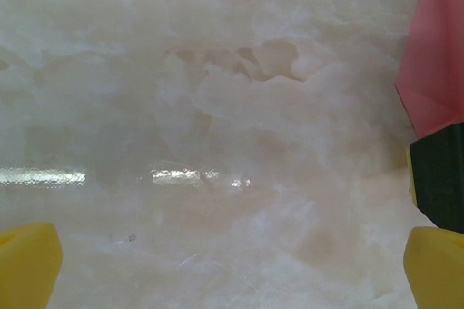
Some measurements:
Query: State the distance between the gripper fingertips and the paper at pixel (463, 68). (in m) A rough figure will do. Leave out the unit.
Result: 0.23
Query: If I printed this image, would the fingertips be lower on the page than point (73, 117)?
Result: yes
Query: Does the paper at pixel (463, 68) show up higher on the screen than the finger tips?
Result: yes
